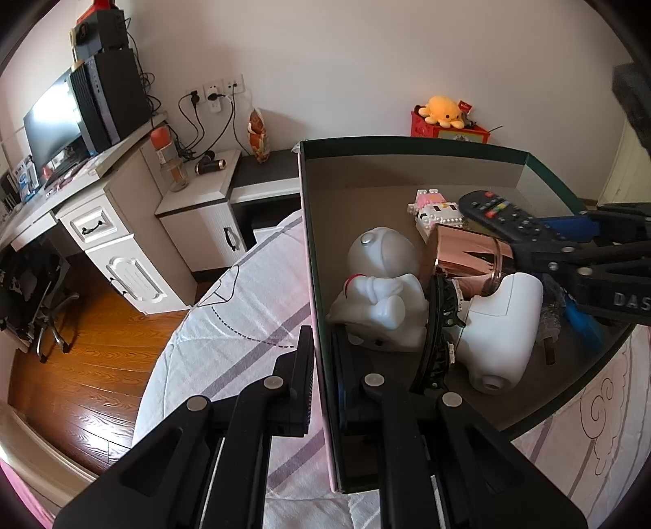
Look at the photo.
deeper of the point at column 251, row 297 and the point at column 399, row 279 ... point at column 251, row 297
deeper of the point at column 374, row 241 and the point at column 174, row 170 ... point at column 174, row 170
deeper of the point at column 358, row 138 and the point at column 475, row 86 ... point at column 475, row 86
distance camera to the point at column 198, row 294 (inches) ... 41.4
